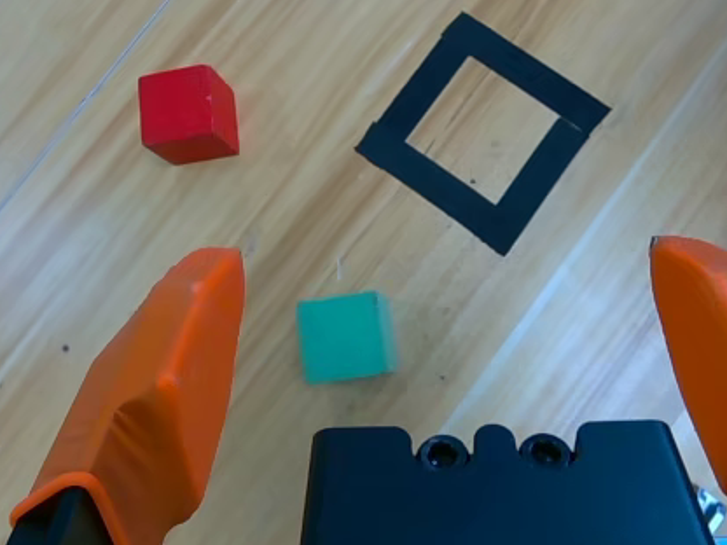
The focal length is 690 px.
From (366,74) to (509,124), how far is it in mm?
88

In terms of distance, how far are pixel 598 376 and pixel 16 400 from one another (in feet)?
1.056

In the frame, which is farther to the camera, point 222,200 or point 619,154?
point 222,200

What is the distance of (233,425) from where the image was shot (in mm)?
381

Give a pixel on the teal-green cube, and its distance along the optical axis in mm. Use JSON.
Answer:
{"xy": [346, 338], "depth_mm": 334}

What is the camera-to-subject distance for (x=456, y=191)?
37.5cm

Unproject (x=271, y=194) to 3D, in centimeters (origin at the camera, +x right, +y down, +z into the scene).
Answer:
(-5.2, -4.5, 39.3)

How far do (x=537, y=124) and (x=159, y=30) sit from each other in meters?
0.234

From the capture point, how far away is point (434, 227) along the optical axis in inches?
14.75

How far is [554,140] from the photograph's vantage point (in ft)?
1.209

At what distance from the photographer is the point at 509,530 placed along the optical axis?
0.236 feet

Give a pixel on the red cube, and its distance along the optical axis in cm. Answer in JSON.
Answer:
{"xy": [189, 114], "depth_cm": 36.3}

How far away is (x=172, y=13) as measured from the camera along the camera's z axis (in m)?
0.417

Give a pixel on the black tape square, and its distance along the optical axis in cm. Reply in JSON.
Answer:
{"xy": [533, 70], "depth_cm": 37.5}

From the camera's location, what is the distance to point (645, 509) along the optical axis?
0.072 meters

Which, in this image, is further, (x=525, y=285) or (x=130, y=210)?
(x=130, y=210)

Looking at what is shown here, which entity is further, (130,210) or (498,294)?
(130,210)

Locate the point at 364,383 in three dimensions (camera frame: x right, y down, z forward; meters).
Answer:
(0.001, 0.059, 0.372)

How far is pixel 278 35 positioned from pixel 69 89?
0.134m

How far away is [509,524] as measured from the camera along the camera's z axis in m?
0.072
